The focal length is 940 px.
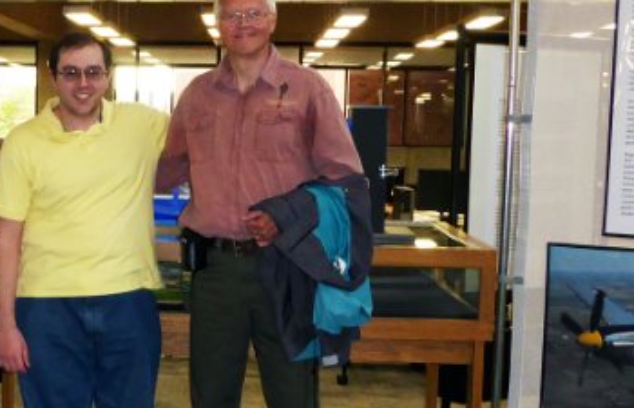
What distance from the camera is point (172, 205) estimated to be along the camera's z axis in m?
3.72

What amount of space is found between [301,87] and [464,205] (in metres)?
1.82

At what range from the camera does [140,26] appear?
12630 millimetres

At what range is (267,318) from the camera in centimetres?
269

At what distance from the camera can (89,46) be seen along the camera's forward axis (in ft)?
8.53

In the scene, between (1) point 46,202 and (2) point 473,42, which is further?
(2) point 473,42

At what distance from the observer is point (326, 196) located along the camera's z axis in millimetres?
2633

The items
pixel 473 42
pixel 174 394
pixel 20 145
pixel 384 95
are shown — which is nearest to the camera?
pixel 20 145

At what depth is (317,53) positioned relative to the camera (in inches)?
517

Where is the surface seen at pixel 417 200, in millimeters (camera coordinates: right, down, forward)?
(731, -23, 7189)

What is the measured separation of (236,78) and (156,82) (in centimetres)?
1036

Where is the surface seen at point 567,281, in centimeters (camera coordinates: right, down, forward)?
(73, 23, 291)

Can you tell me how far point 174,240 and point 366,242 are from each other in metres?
0.82

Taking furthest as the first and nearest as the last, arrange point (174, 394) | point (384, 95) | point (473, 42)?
1. point (384, 95)
2. point (174, 394)
3. point (473, 42)

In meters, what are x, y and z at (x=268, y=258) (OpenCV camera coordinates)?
(-0.14, 0.15, 2.63)

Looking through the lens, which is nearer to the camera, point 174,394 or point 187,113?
point 187,113

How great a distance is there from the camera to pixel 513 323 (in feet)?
9.96

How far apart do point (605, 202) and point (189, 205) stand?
1208mm

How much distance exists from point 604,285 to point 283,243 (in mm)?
963

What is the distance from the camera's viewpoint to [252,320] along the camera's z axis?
2.72m

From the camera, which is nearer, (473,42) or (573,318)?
(573,318)

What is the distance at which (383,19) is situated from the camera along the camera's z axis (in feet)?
40.9

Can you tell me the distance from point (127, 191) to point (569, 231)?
1.32 metres
